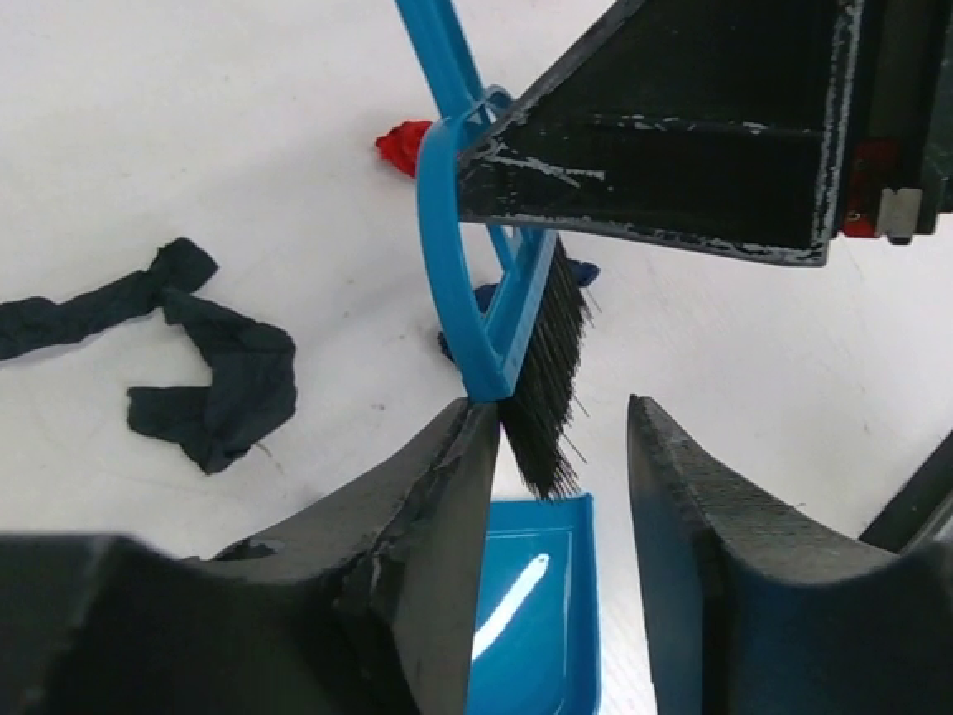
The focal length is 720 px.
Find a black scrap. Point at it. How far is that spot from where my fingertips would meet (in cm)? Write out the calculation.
Where the fingertips would meet: at (569, 416), depth ≈ 14.9 cm
Black scrap: at (217, 417), depth ≈ 29.9 cm
Forward = object depth − fingertip depth = 29.9 − 14.9 = 15.0 cm
Right of the fingertips ≈ -14.9 cm
Down from the fingertips ≈ 1.9 cm
Total distance = √(forward² + right² + down²) = √(15.0² + (-14.9)² + 1.9²) = 21.2 cm
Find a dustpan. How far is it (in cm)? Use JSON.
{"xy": [533, 677], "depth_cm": 33.0}
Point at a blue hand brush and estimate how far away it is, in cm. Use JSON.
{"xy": [513, 341], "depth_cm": 15.9}
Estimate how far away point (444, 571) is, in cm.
9.5
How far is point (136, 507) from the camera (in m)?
0.295
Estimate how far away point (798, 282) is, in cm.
44.5
